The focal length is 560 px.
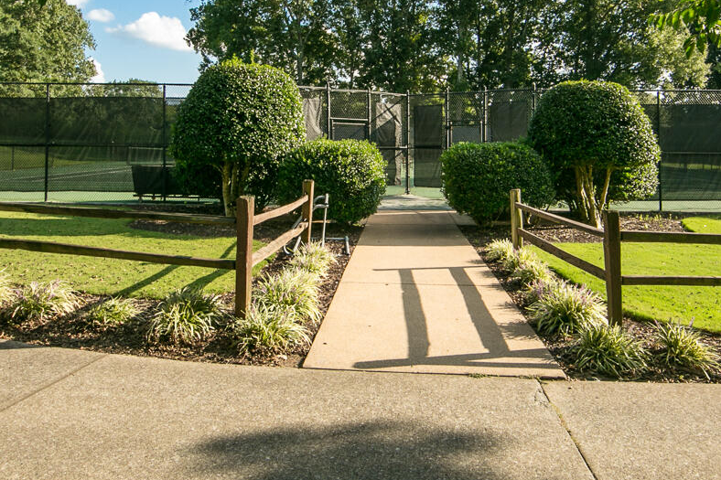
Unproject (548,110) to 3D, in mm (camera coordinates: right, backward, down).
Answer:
(3108, -8630, -2148)

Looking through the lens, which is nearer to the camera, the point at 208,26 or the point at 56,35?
the point at 208,26

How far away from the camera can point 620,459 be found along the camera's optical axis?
8.37 ft

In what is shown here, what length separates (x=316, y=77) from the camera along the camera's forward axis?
27.3m

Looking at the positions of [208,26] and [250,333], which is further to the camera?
[208,26]

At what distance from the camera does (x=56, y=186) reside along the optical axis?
1181cm

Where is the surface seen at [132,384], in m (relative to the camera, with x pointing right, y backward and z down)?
(-1.29, -3.52, 0.80)

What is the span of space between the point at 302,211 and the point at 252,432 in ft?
15.3

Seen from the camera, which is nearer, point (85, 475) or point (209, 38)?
point (85, 475)

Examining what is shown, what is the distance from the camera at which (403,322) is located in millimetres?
4553

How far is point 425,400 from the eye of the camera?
3.21 meters

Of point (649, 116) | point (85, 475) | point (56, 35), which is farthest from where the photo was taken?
point (56, 35)

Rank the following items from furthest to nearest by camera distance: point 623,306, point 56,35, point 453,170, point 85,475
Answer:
point 56,35 > point 453,170 > point 623,306 > point 85,475

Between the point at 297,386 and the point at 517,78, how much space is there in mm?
23344

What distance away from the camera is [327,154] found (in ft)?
27.1

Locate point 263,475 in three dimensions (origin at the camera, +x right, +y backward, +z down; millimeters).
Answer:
(-381, -2543, 959)

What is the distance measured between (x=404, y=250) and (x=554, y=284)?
8.63 ft

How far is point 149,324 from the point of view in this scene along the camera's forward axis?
14.4ft

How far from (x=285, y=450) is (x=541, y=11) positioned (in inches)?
985

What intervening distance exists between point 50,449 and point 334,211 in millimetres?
5728

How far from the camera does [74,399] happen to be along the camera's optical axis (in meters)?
3.35

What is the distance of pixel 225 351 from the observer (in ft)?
13.3

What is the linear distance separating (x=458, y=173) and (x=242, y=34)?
20430 mm
